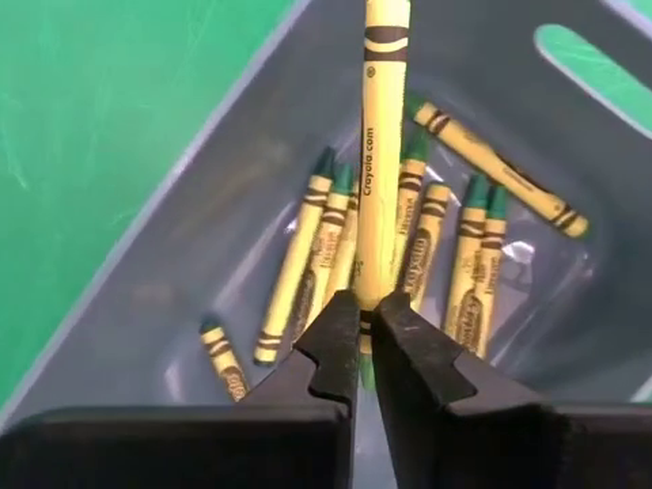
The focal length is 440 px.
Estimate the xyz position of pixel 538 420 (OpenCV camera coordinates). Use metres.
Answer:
(0.019, 0.016, 0.039)

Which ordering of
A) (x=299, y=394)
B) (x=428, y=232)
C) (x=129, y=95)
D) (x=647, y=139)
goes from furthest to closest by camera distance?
(x=129, y=95) > (x=428, y=232) > (x=647, y=139) > (x=299, y=394)

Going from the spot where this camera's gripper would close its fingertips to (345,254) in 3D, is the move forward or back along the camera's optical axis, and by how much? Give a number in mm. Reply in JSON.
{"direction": "forward", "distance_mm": 58}

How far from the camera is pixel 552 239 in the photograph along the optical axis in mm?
167

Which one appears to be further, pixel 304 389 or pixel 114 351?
pixel 114 351

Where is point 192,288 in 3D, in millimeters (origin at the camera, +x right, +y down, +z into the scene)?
(-48, 16, 159)

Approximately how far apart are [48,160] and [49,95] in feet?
0.09

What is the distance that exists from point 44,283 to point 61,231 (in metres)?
0.03

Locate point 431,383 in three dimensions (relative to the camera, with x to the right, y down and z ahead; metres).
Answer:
(0.016, 0.021, 0.066)

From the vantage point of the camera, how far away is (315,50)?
11.5 centimetres

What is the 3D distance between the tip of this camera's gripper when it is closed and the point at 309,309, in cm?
6.3

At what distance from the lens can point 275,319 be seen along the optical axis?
0.17 meters

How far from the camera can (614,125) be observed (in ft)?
0.38

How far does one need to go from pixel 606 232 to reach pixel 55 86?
227 millimetres

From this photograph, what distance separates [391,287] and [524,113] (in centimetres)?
8.3

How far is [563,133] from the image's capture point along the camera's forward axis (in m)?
0.13

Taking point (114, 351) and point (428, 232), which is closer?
point (114, 351)

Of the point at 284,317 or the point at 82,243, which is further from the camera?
the point at 82,243

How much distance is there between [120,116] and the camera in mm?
186

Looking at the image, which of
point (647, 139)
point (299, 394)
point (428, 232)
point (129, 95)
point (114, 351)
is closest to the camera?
point (299, 394)

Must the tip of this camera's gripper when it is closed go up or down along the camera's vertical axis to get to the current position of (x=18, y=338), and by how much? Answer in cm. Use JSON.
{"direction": "down", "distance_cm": 2.5}

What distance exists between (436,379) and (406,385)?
11 millimetres

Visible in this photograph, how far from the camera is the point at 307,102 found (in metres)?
0.14

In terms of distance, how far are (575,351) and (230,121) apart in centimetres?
14.7

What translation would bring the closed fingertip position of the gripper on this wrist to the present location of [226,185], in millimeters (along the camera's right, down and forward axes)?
(-40, -35, 19)

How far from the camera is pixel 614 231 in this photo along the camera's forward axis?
0.15 meters

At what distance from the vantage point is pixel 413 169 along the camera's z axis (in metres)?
0.16
